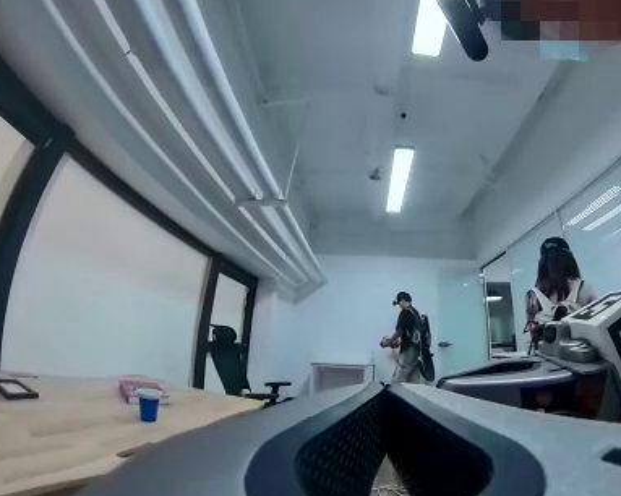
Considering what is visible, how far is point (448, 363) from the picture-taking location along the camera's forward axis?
3.197 metres

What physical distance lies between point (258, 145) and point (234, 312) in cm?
183.6

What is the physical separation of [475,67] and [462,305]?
3476 millimetres

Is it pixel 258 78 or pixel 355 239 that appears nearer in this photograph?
pixel 258 78

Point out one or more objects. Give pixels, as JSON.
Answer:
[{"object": "blue cup", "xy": [149, 409]}]

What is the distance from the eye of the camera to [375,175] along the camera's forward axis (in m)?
2.819

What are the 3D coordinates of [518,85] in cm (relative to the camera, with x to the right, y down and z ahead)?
(193.3, -174.2, 162.1)

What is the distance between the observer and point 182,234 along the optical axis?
204.1cm

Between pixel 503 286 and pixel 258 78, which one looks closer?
pixel 258 78

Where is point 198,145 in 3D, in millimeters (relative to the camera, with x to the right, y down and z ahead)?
(-648, -568, 1362)

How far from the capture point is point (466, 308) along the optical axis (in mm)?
3434

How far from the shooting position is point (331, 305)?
4005 millimetres

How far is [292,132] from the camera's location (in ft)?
9.209

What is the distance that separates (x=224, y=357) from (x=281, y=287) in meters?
1.743

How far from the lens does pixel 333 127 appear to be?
2.693m

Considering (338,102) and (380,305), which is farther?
(380,305)

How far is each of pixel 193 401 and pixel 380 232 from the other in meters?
3.952

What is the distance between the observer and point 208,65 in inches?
35.94
